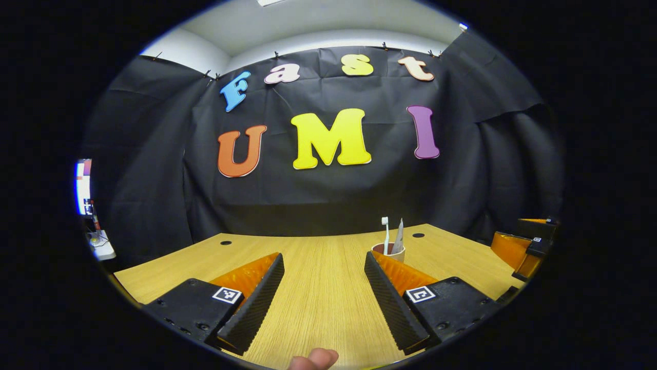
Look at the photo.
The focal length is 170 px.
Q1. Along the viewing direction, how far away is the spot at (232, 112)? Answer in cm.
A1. 52.1 cm

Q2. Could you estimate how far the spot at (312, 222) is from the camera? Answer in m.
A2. 0.505 m

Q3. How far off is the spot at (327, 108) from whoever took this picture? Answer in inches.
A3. 19.1 in

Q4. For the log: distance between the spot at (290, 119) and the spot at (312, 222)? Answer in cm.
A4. 39.0 cm

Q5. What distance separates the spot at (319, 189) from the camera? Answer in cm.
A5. 49.6 cm

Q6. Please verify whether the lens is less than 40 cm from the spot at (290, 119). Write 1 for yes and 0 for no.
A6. 0

